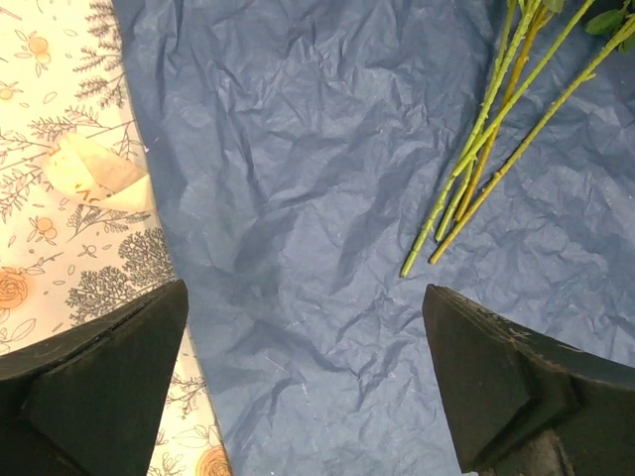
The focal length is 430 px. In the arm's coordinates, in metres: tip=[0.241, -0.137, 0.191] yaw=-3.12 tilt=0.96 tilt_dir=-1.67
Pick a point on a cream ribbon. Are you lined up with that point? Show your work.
Cream ribbon: pixel (97, 174)
Going straight down, the gripper lands at: (270, 285)
Gap right in the picture ≈ -0.124 m
Gap up in the picture ≈ 0.079 m
Picture right, in the arm's axes = (cos(yaw), sin(yaw)) = (cos(-3.12), sin(-3.12)) = (-1.000, -0.022)
Picture up, in the arm's axes = (-sin(yaw), cos(yaw)) = (0.022, -1.000)
Move = gap right × picture right + gap up × picture up = -0.124 × (-1.000, -0.022) + 0.079 × (0.022, -1.000) = (0.126, -0.076) m
Goal = tip + move = (0.241, -0.137) + (0.126, -0.076) = (0.367, -0.213) m
Length of the move = √(0.126² + (-0.076)²) = 0.147 m
Lined up (within 0.02 m)? 0.147 ≥ 0.02, so no
